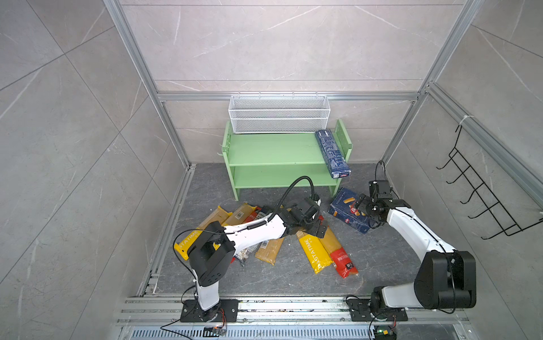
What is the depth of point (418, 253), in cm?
49.6
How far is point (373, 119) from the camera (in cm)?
104.3
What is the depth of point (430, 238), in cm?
48.4
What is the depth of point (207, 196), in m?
1.077
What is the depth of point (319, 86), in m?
0.915
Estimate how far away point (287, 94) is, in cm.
90.3
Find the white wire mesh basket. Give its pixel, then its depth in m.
(245, 118), 1.019 m
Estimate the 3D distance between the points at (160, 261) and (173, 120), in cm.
67.3
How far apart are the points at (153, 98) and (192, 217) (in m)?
0.567
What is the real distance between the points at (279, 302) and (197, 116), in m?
0.915
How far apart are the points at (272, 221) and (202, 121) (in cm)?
72.6
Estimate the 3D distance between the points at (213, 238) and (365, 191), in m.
0.865
